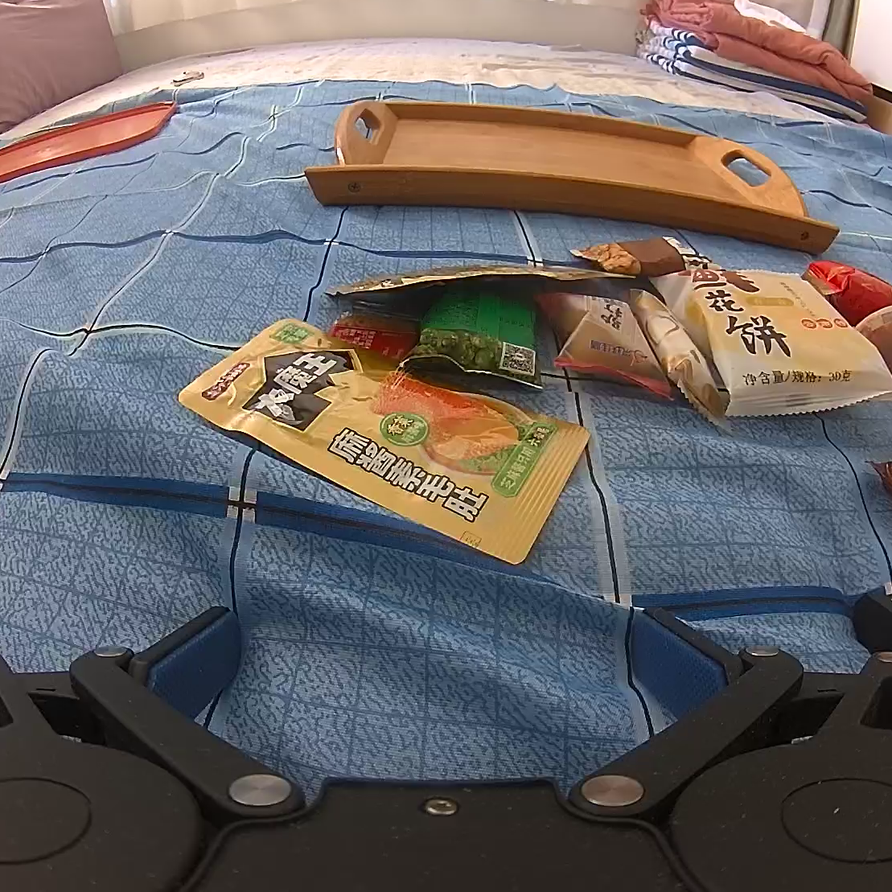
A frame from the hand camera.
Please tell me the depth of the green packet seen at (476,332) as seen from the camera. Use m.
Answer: Approx. 0.218 m.
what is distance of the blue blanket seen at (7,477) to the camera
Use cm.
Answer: Approx. 17.4 cm.
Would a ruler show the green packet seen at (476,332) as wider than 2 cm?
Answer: Yes.
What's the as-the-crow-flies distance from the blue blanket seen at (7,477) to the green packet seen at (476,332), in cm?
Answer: Approx. 18.1 cm.
